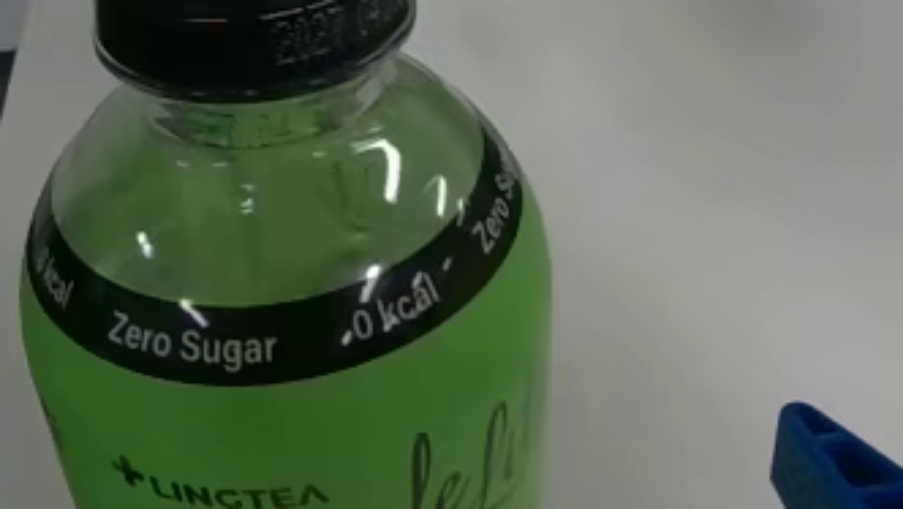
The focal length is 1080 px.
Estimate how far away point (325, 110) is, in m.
0.102
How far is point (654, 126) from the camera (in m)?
0.413
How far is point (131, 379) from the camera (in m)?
0.103
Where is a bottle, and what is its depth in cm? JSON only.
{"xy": [289, 349], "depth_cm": 10.1}
